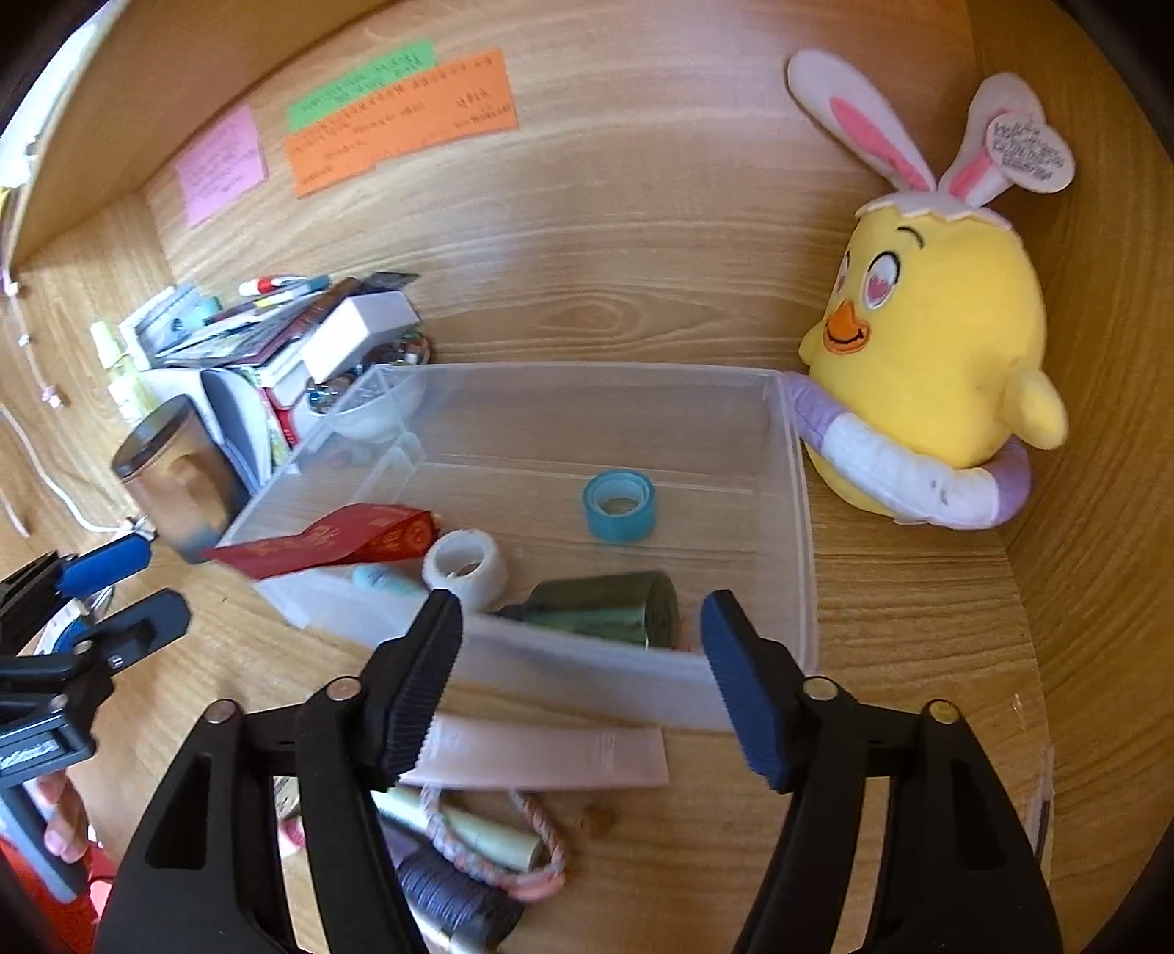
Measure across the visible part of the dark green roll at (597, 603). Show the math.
Real size ~ 6.2 cm
Opposite edges: (528, 596), (678, 612)
Apparent size = sqrt((678 - 528)**2 + (612 - 596)**2) = 151 px
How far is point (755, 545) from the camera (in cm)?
22.6
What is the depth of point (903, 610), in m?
0.181
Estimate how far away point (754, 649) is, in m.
0.083
